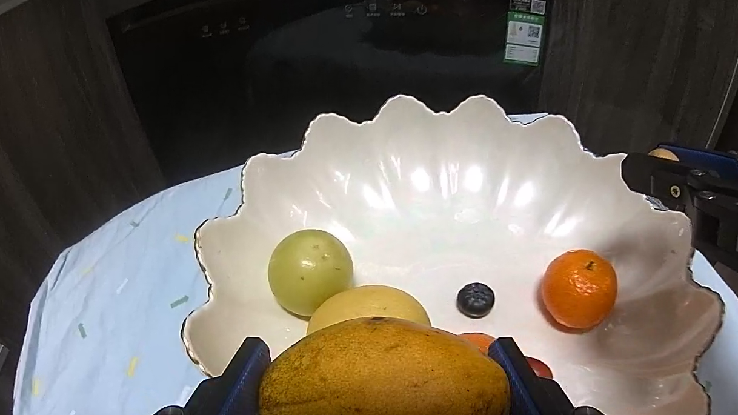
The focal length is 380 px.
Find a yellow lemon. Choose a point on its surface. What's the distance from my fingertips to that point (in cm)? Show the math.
Where the fingertips would meet: pixel (376, 343), depth ~ 13.1 cm
Yellow lemon: pixel (367, 306), depth ~ 16.0 cm
Forward = object depth - fingertip depth = 16.0 - 13.1 = 2.9 cm
Right of the fingertips ~ -0.4 cm
Down from the fingertips ~ -0.9 cm
Total distance = sqrt(forward**2 + right**2 + down**2) = sqrt(2.9**2 + (-0.4)**2 + (-0.9)**2) = 3.1 cm
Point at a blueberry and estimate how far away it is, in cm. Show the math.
Location: (475, 300)
Edge pixels: (459, 290), (491, 310)
Apparent size = sqrt((491 - 459)**2 + (310 - 290)**2) = 38 px
Actual size ~ 2.2 cm
Distance = focal length * actual size / apparent size = 380 * 2.2 / 38 = 22.0 cm
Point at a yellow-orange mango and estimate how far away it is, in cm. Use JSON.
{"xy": [382, 397], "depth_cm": 8.6}
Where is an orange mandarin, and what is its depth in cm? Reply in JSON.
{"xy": [578, 288], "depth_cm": 18.3}
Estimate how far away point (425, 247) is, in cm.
25.2
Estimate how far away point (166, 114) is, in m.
0.483
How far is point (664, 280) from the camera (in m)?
0.174
